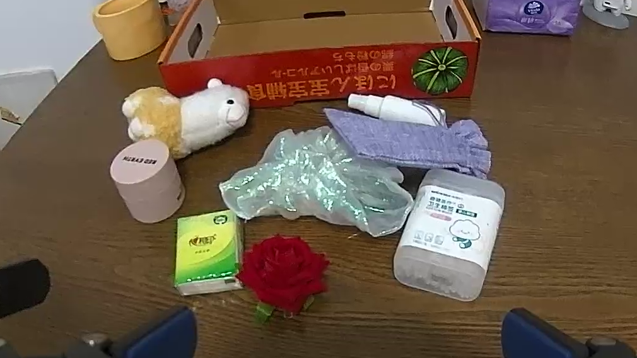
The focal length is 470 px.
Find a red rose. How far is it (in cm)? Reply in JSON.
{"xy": [281, 270], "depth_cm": 31.4}
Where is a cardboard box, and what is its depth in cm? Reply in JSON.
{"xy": [397, 31], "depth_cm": 59.7}
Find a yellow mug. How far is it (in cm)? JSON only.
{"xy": [130, 23], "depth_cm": 56.5}
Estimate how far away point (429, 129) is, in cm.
36.4
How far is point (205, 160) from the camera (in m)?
0.436
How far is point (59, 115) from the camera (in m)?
0.524
